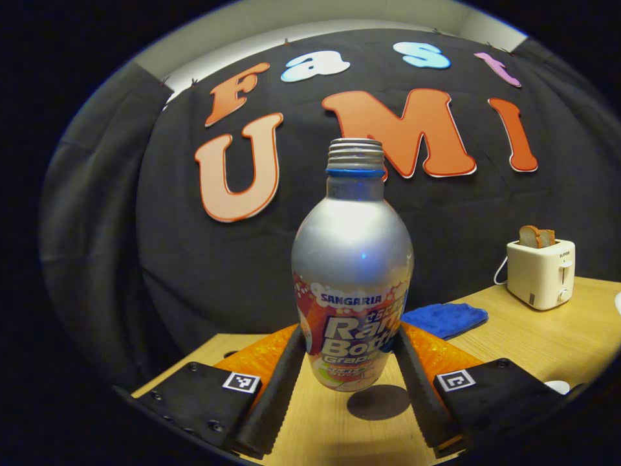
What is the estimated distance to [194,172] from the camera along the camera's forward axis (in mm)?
517

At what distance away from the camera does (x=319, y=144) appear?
434 mm

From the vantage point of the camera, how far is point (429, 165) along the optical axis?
0.385m

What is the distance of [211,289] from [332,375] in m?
0.484

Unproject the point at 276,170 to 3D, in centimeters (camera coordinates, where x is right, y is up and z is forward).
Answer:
(-8.2, 16.2, 45.5)

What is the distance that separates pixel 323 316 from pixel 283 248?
380 millimetres

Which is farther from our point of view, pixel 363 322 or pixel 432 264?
pixel 432 264

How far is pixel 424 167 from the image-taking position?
1.274ft

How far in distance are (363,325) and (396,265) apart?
35 millimetres

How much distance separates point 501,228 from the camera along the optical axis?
1.243 ft

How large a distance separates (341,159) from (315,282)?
58 mm

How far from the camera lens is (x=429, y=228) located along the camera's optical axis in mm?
406

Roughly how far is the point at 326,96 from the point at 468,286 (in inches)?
27.04

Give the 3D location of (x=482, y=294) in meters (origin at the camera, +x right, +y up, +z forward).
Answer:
(0.449, -0.190, 0.385)

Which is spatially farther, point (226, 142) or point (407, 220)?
point (226, 142)

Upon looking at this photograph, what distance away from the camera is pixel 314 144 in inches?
17.19

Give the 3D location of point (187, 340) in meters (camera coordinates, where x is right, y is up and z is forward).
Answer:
(-0.438, -0.398, 0.522)

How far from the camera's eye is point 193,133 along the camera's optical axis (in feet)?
1.799

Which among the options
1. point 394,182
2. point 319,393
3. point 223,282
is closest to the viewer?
point 319,393

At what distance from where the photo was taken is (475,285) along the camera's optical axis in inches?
16.11

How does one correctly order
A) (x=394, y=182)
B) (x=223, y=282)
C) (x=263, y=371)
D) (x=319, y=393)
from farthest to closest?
(x=223, y=282)
(x=394, y=182)
(x=319, y=393)
(x=263, y=371)

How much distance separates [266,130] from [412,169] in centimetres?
37.4

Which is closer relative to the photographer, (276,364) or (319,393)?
(276,364)
